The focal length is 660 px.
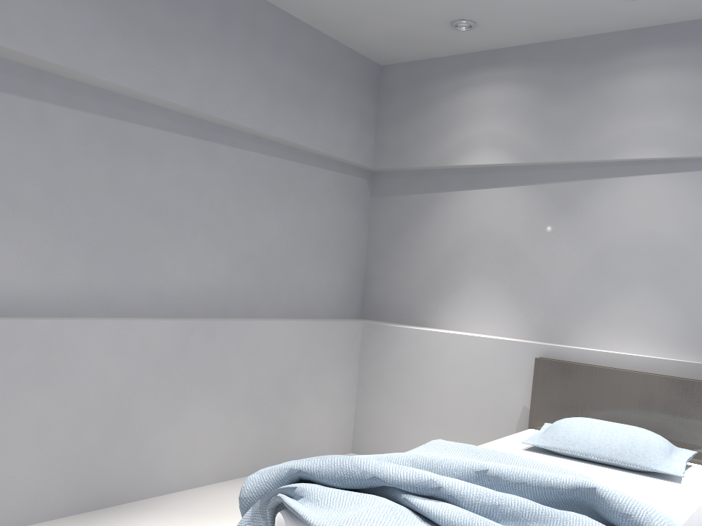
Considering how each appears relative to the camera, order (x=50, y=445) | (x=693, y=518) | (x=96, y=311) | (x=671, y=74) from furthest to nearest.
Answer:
(x=671, y=74)
(x=96, y=311)
(x=50, y=445)
(x=693, y=518)

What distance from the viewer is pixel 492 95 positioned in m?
4.25

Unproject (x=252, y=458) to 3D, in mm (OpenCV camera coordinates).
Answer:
(-574, 1142, 3823)

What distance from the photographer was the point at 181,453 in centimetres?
345

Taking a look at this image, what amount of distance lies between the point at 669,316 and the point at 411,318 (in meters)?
1.67

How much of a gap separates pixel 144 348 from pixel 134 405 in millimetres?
281

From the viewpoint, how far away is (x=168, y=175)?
11.4 ft

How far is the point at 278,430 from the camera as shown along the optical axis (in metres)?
3.97

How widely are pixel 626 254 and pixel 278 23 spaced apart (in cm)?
243

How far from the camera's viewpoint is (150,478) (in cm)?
332

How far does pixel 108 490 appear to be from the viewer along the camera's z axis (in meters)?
3.15

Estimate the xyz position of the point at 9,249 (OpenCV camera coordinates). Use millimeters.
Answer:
(-1479, -59, 2859)

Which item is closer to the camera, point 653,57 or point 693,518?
point 693,518

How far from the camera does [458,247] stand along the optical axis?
14.5ft

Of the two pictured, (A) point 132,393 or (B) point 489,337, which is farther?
(B) point 489,337

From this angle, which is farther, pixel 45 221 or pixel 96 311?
pixel 96 311

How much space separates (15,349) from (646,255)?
324 cm

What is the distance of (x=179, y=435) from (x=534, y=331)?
2.18 m

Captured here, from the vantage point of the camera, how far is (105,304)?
3.23 meters

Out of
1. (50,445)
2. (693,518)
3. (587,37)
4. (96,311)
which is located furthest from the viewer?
(587,37)

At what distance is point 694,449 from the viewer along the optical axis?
3.25 meters

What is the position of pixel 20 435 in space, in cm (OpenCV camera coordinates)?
(-142, 74, 283)

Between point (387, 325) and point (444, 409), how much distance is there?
666mm
